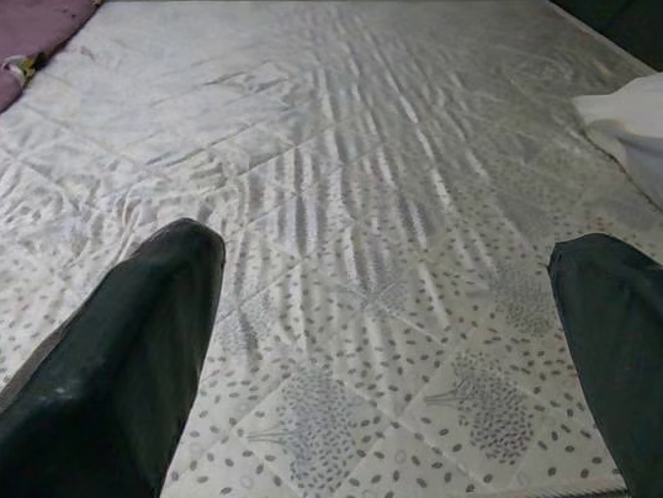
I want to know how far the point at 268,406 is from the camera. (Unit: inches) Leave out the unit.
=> 17.4
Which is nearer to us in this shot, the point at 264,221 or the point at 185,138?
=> point at 264,221
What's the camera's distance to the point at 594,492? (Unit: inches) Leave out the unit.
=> 15.3
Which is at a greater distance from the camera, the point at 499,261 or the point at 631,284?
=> point at 499,261
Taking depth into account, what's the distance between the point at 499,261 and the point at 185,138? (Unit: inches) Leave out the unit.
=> 19.8
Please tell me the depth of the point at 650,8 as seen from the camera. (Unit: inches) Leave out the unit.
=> 39.7
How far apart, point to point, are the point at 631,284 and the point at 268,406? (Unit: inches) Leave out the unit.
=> 15.8
